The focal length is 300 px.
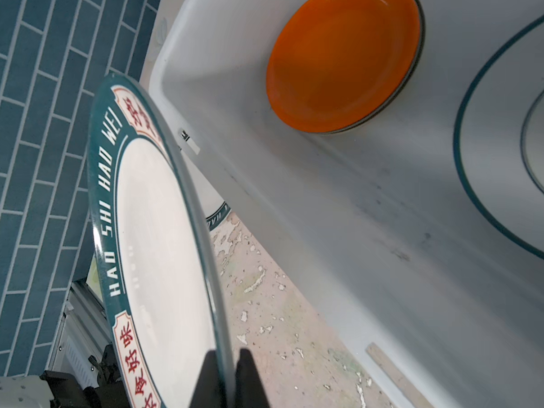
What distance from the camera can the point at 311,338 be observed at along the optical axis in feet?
1.078

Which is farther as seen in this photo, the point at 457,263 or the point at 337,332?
the point at 457,263

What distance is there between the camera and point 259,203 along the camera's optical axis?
0.667 feet

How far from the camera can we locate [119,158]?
155mm

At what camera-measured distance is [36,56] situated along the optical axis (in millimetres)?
476

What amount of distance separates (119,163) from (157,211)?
1.55 inches

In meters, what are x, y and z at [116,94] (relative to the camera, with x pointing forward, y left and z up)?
(0.127, 0.071, 0.047)

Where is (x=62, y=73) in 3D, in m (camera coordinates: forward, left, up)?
(0.517, 0.402, 0.233)

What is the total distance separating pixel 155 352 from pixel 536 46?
33.7 cm

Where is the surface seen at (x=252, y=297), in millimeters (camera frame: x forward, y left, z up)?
(371, 27, -105)

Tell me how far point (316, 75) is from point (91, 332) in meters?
0.595

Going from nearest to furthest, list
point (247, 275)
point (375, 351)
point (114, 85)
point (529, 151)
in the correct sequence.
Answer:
1. point (114, 85)
2. point (375, 351)
3. point (529, 151)
4. point (247, 275)

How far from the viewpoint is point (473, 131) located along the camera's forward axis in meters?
0.274

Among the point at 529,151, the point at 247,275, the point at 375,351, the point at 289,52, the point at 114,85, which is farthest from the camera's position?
the point at 247,275

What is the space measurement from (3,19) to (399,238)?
650mm

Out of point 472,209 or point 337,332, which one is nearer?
point 337,332

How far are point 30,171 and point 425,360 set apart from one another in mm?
653

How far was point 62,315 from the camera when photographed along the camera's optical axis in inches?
25.00

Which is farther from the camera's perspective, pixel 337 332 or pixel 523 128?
pixel 523 128

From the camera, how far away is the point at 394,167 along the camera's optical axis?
0.991 feet

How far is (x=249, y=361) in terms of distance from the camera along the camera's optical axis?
8.8cm

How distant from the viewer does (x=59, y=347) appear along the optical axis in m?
0.630

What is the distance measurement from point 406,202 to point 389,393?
0.176 metres
